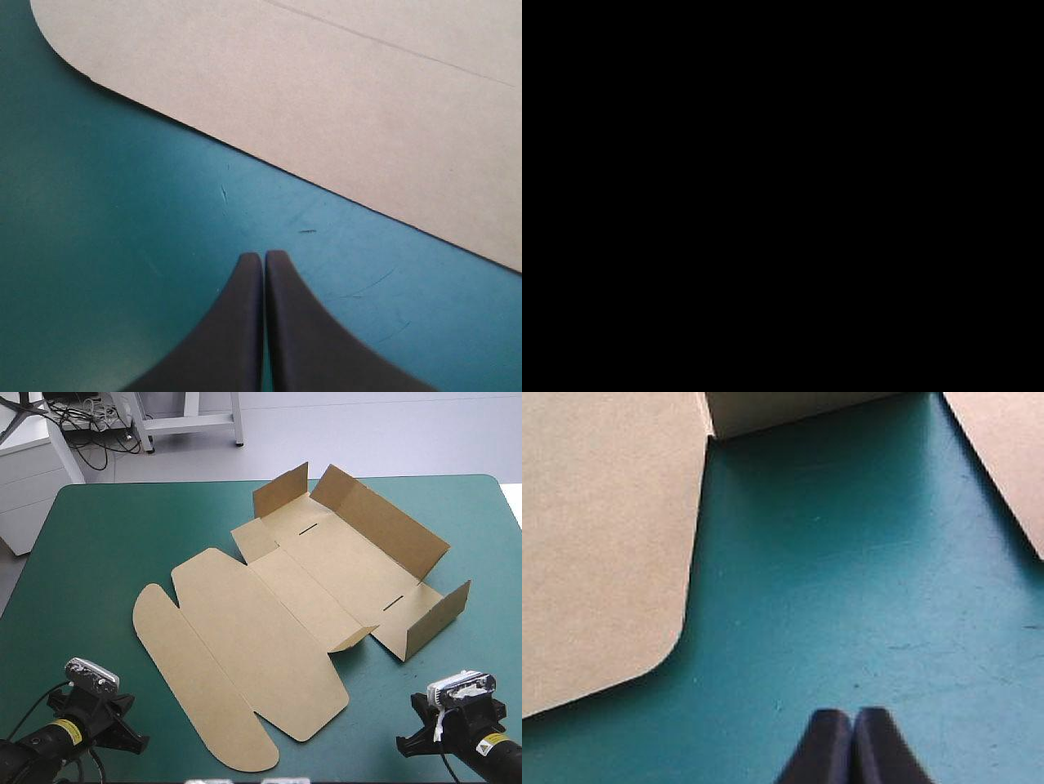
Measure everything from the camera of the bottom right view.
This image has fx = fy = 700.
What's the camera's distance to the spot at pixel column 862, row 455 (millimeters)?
288

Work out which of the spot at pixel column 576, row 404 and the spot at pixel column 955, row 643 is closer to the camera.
spot at pixel column 955, row 643

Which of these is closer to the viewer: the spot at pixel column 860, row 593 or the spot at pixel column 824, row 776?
spot at pixel column 824, row 776

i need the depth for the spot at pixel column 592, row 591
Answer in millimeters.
277

